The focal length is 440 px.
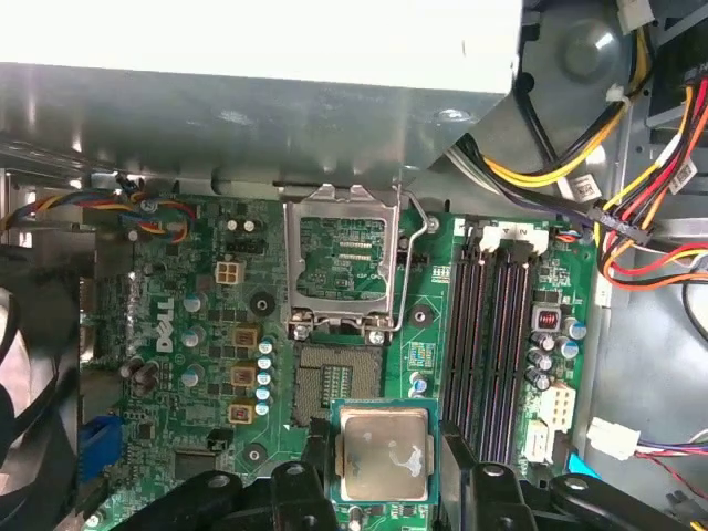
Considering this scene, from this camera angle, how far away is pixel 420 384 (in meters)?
0.20

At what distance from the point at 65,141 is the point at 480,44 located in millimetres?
124

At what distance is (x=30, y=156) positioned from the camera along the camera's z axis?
0.16m

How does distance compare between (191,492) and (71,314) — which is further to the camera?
(71,314)

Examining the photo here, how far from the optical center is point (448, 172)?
20.9 cm

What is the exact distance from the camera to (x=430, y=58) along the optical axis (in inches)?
2.41

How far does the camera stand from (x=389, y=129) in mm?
88

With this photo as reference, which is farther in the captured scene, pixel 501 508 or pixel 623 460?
pixel 623 460

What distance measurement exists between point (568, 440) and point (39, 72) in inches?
8.74

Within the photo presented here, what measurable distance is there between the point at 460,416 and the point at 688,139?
14.4cm

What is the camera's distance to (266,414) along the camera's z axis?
0.21 metres

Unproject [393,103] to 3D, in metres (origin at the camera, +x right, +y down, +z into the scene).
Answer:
(0.006, -0.027, 0.070)

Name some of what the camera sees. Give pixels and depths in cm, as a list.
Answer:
- open socket (330, 383): 20.8 cm
- cpu (384, 454): 15.2 cm

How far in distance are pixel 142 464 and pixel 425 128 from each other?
0.21 m

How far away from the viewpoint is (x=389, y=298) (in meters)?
0.20

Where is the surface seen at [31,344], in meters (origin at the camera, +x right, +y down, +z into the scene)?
(-0.111, 0.025, 0.149)

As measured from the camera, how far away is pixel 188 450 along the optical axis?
0.21m

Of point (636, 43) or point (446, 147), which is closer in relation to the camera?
point (446, 147)
